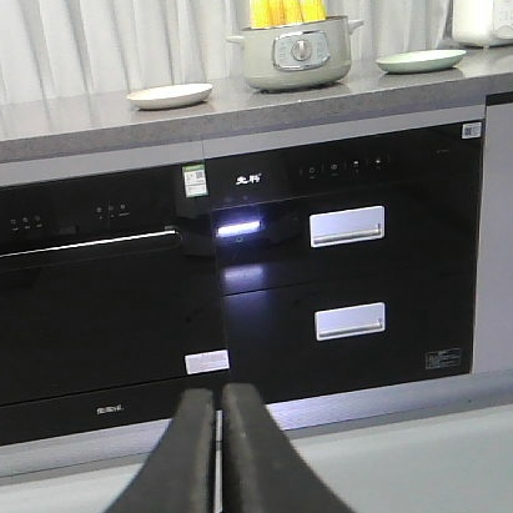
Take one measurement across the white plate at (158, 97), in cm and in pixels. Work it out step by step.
True size ≈ 17.0 cm
Edges: (130, 101), (210, 91)
Apparent size = sqrt((210 - 130)^2 + (101 - 91)^2) = 81 px
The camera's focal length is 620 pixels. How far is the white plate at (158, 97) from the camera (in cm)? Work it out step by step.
Distance = focal length * true size / apparent size = 620 * 17.0 / 81 = 130.1 cm
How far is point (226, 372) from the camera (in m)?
1.469
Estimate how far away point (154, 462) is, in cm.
9.0
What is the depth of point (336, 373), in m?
1.504
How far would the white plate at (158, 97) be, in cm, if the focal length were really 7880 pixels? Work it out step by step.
Distance = focal length * true size / apparent size = 7880 * 17.0 / 81 = 1653.8 cm
